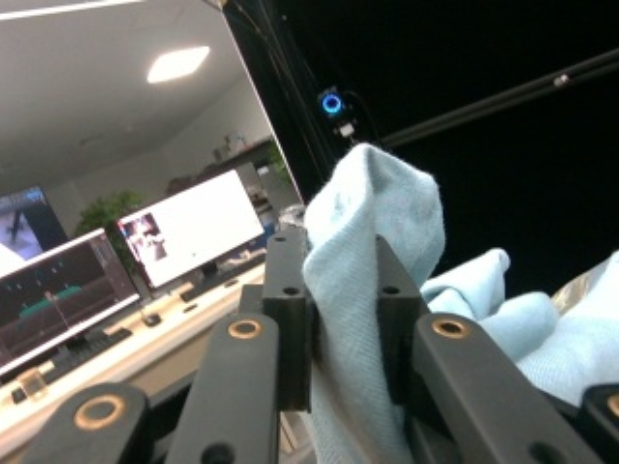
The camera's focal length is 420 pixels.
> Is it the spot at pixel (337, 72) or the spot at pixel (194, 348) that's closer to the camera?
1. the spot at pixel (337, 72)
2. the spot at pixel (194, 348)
1. the spot at pixel (337, 72)
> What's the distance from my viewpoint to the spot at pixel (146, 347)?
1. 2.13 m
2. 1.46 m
2. 1.46 m
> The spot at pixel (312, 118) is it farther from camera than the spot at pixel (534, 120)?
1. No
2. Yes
2. Yes
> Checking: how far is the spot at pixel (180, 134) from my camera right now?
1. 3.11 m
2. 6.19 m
2. 6.19 m
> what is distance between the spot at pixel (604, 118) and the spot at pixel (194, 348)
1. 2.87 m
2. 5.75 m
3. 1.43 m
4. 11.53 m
3. 1.43 m
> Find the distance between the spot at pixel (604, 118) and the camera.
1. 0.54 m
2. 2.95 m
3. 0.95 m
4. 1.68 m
3. 0.95 m
